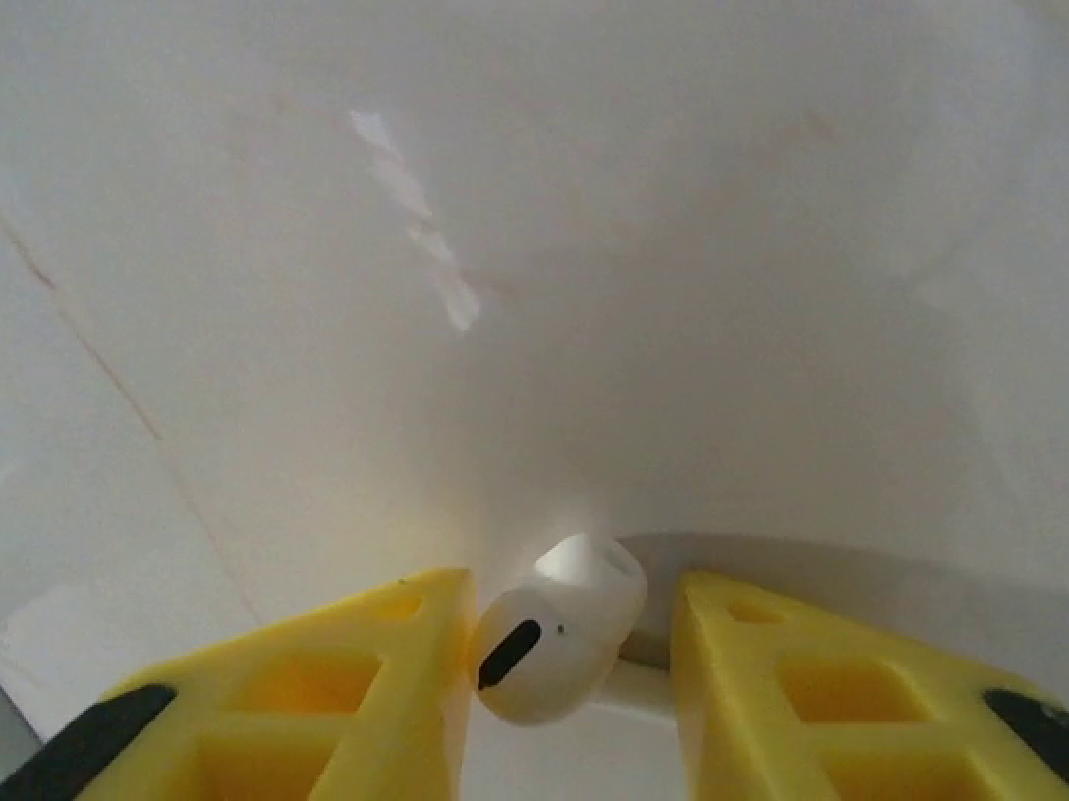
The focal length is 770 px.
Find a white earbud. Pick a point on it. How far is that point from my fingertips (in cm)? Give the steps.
Where the fingertips would meet: at (573, 606), depth ≈ 9.4 cm
White earbud: at (547, 642), depth ≈ 8.3 cm
Forward = object depth − fingertip depth = 8.3 − 9.4 = -1.1 cm
Right of the fingertips ≈ -0.3 cm
Down from the fingertips ≈ 0.0 cm
Total distance = √(forward² + right² + down²) = √((-1.1)² + (-0.3)² + 0.0²) = 1.1 cm
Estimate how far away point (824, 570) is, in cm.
8.6
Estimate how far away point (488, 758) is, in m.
0.11
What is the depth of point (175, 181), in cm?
8.8
